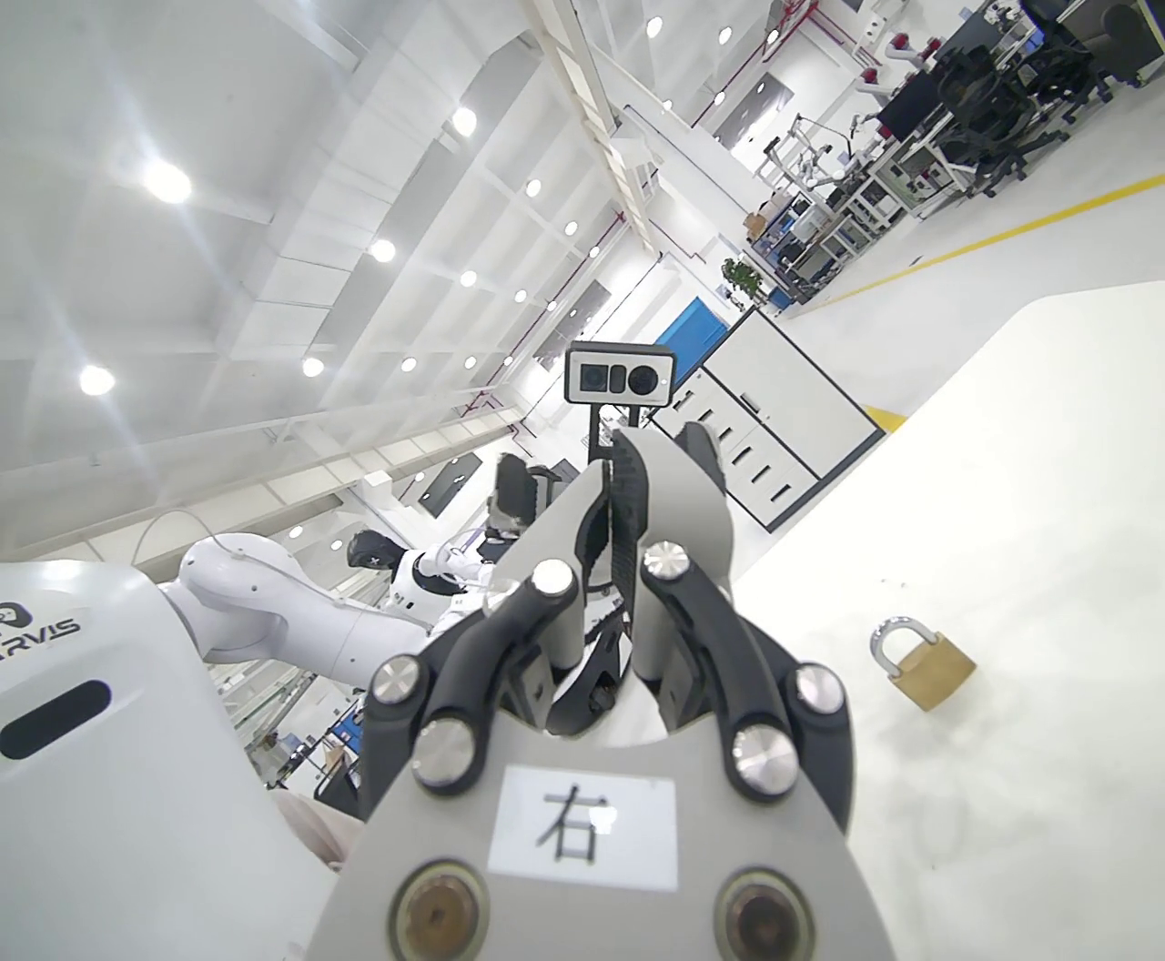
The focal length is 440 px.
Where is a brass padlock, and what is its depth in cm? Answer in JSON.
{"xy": [921, 661], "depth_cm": 25.8}
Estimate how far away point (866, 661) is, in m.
0.33
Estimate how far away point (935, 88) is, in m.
3.29
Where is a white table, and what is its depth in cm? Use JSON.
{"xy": [1047, 453], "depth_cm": 31.6}
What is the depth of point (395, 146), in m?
3.20
